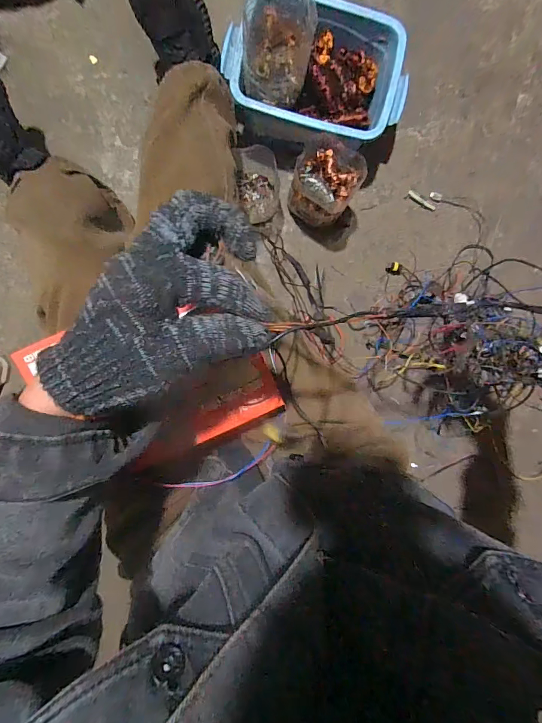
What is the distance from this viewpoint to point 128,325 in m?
0.19

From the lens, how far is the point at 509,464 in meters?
0.83

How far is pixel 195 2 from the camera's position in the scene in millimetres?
593

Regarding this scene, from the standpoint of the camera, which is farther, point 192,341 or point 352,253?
point 352,253

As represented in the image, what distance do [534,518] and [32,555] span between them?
0.94 metres

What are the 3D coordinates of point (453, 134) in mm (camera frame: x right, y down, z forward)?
(367, -456, 748)

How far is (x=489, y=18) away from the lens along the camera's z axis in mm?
724

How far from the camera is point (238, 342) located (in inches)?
8.45

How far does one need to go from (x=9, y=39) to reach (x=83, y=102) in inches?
6.51

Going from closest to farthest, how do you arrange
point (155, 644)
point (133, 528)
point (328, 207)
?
1. point (155, 644)
2. point (133, 528)
3. point (328, 207)

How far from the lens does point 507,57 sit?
0.73 metres

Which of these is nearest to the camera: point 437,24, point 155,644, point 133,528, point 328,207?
point 155,644

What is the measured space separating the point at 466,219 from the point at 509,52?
1.075 ft

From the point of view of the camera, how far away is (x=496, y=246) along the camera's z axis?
0.78 meters

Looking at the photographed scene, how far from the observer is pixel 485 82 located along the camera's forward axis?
73.8 cm

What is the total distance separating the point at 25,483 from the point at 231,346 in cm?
13.1

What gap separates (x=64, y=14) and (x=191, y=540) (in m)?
0.95

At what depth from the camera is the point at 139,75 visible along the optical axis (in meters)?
0.72

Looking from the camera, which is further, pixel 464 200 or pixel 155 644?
pixel 464 200

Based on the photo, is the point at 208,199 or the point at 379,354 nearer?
the point at 208,199

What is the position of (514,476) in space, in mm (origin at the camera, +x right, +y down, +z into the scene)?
(535, 251, 826)

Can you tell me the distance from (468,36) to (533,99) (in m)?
0.18

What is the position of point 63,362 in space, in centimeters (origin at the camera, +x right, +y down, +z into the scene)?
(-10.7, 0.0, 19.5)
